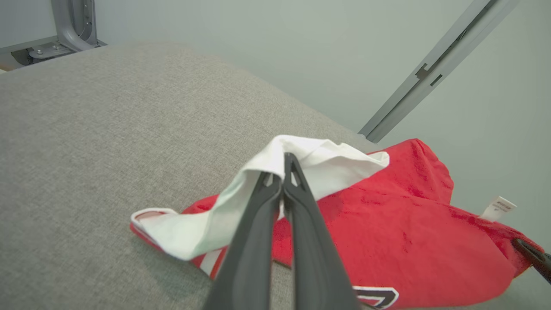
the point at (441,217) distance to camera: 215 mm
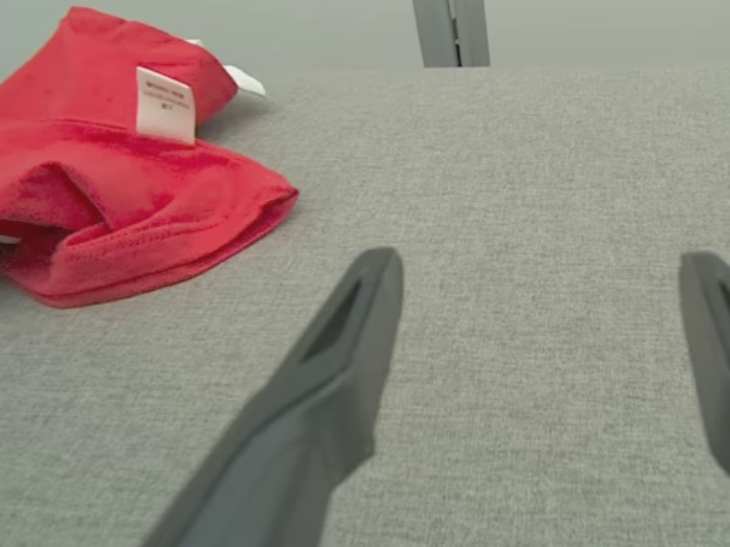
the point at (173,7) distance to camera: 802 mm
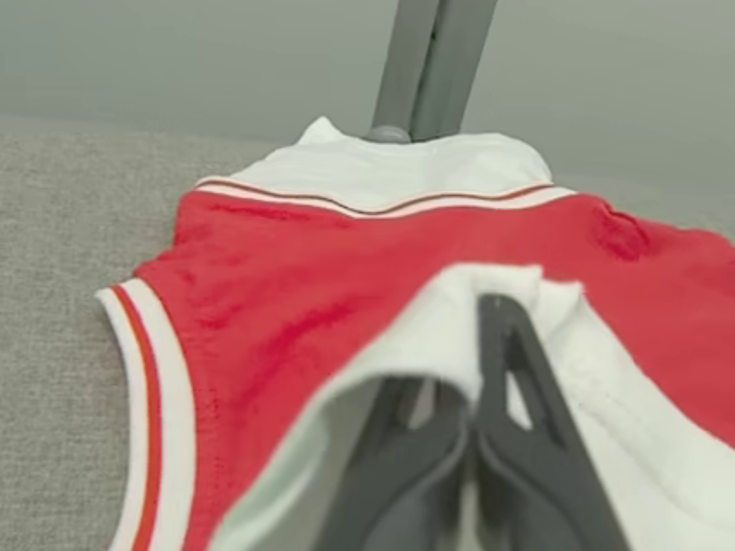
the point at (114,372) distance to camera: 233 mm
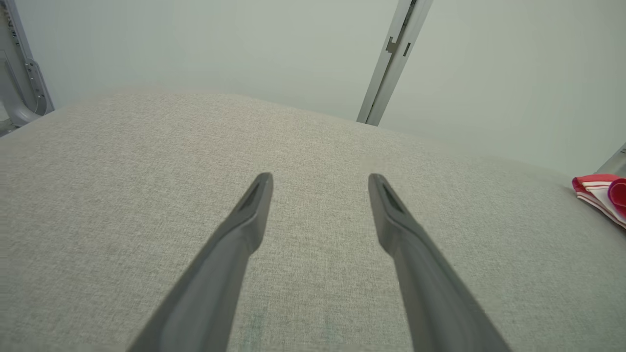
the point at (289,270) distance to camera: 184 mm
